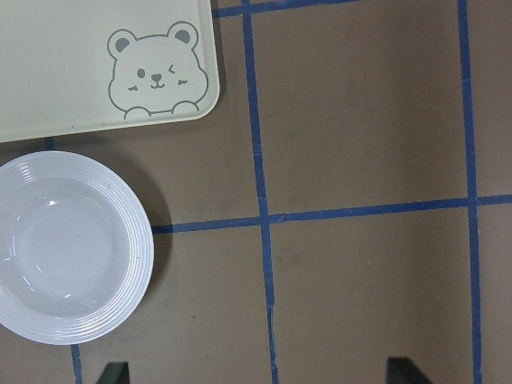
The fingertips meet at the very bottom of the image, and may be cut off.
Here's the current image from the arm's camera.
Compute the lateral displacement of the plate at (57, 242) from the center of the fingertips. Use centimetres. Left 21.2cm
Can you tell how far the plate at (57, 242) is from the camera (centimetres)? ~50.5cm
